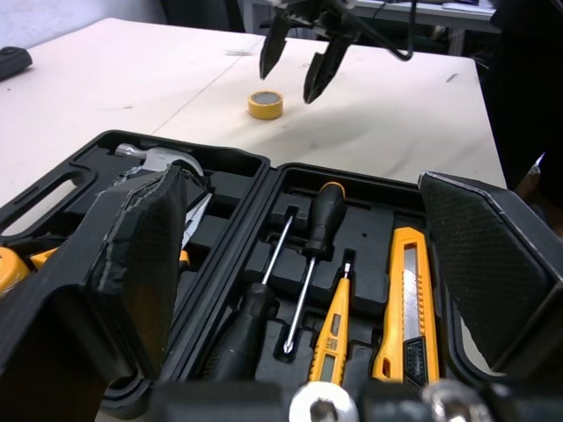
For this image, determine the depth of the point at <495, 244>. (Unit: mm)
around 66mm
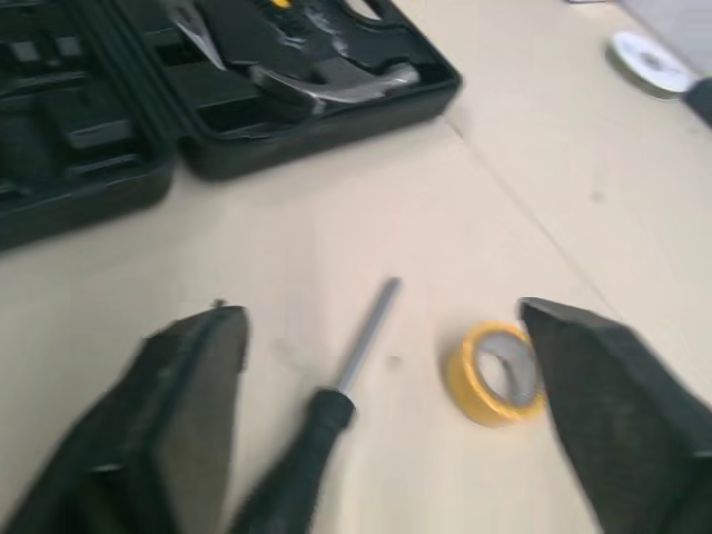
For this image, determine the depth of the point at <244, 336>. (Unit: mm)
around 100mm
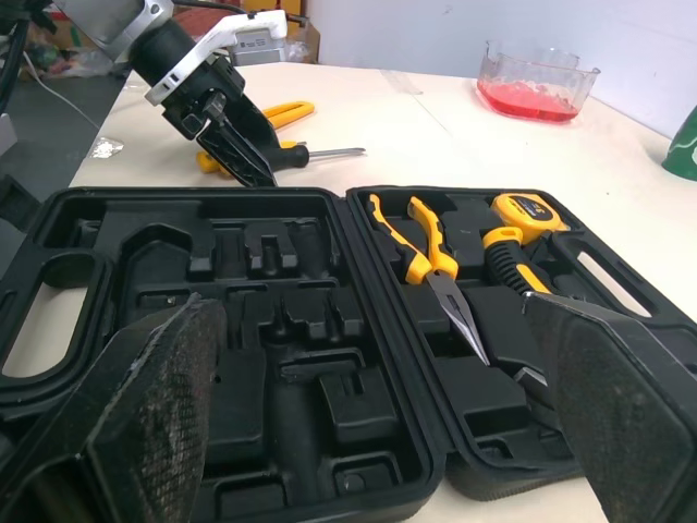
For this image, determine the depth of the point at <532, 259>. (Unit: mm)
around 302mm
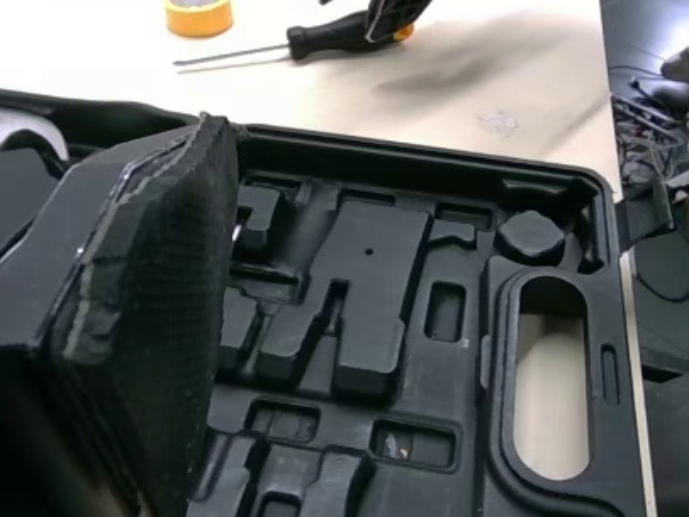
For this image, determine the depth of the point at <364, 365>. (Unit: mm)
around 231mm
